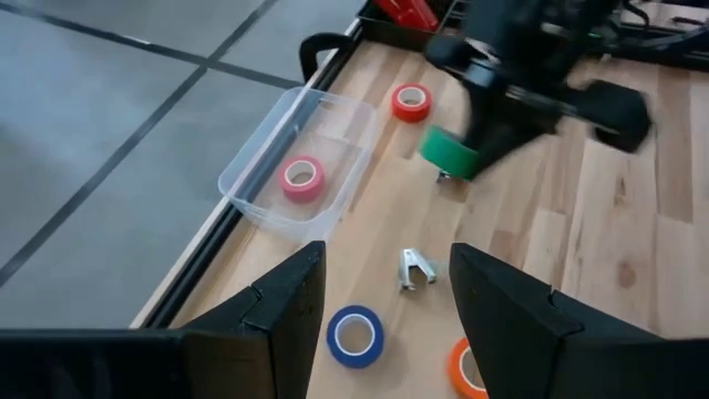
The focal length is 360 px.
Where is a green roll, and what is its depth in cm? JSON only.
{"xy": [441, 150], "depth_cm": 30.5}
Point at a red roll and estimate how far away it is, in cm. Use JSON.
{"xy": [301, 192], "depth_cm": 48.1}
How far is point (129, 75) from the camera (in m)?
2.120
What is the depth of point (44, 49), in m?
2.328
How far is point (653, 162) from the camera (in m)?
0.493
